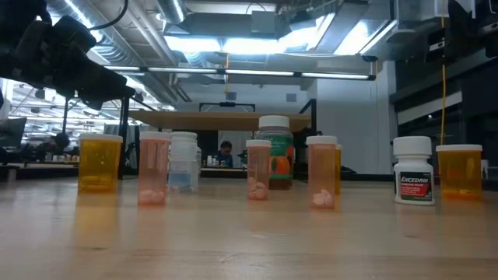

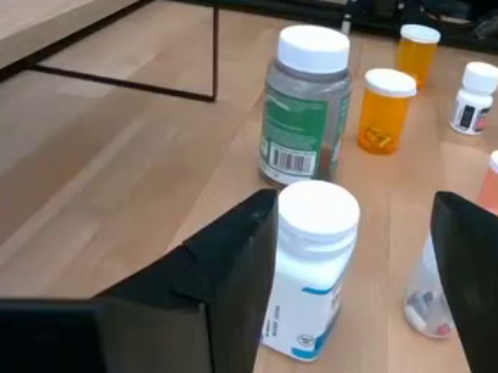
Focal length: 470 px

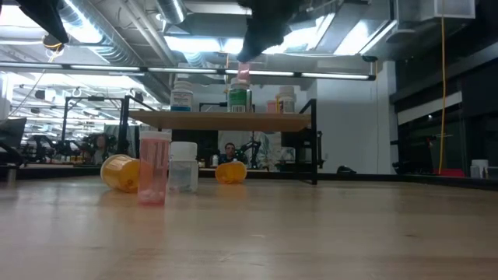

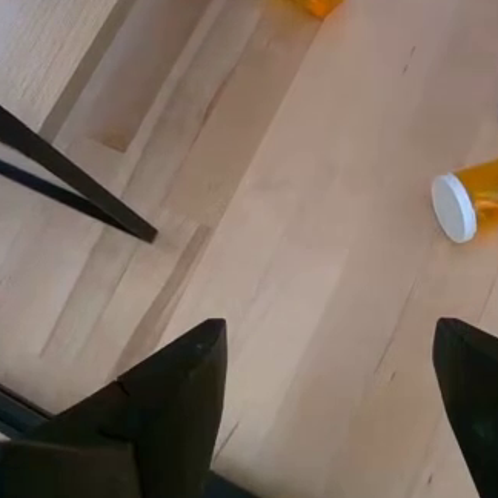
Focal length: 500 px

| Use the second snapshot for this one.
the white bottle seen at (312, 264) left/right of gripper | Left |
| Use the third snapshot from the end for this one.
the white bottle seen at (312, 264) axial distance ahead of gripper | 3.3 inches |
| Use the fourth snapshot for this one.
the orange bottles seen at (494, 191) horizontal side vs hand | Right |
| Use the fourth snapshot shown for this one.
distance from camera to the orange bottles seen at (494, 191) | 11.8 inches |
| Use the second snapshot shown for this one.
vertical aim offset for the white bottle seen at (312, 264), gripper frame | 2.9 inches down |
